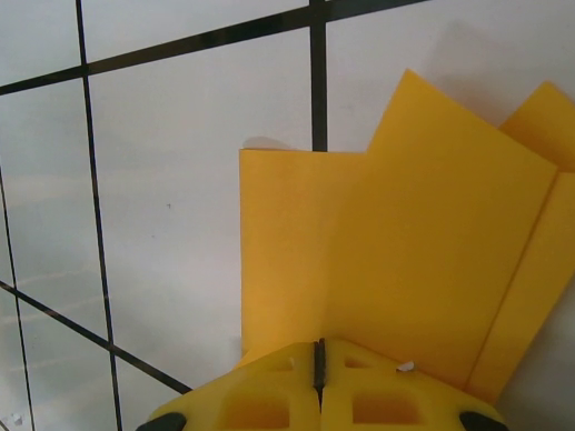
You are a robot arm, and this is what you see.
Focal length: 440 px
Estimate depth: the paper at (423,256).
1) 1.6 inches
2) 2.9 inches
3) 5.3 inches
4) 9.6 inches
2) 2.9 inches
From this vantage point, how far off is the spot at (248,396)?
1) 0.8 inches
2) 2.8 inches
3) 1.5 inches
2) 2.8 inches
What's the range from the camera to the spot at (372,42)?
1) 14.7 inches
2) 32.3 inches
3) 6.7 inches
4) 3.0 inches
4) 3.0 inches
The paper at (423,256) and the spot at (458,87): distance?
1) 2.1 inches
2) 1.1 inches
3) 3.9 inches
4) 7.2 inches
2) 1.1 inches
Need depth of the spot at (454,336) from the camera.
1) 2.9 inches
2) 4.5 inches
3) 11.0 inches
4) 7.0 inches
1) 2.9 inches
